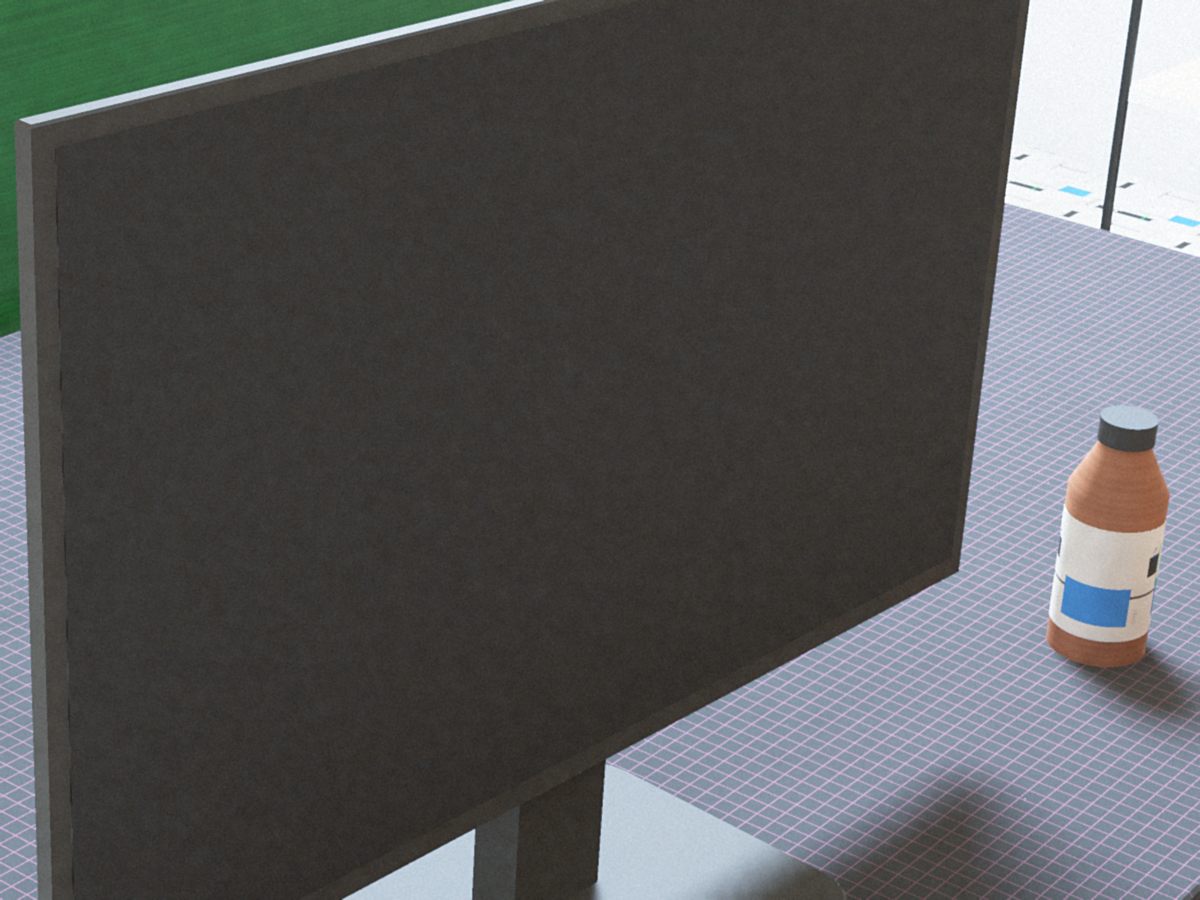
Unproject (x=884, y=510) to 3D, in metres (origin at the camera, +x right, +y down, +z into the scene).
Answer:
(0.133, 0.028, 1.311)

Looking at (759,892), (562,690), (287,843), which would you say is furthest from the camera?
(759,892)

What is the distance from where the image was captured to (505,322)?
105.5cm

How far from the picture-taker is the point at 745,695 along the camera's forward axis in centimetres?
142.7

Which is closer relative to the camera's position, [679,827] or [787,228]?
[787,228]

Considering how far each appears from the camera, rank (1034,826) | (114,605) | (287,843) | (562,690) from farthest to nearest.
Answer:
(1034,826), (562,690), (287,843), (114,605)

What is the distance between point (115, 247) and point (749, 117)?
0.327 m

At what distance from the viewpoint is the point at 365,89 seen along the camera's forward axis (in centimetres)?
95.8

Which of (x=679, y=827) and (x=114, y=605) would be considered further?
(x=679, y=827)

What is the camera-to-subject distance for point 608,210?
1.081 m

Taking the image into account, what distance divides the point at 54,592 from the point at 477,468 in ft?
0.664

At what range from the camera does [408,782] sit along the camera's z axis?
1.102m

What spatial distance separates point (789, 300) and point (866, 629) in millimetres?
350

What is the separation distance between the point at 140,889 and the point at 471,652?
0.564 ft

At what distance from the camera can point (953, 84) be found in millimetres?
1238

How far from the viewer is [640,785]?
132.3cm

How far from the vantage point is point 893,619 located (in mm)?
1512

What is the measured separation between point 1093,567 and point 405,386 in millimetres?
549

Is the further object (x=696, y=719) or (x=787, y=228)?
(x=696, y=719)

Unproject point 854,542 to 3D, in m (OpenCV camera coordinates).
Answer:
(0.118, 0.043, 1.300)

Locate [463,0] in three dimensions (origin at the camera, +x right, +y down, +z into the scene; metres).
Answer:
(-0.104, -0.341, 2.121)

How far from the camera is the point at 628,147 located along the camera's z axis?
1.078m

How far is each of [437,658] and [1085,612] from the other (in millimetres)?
494
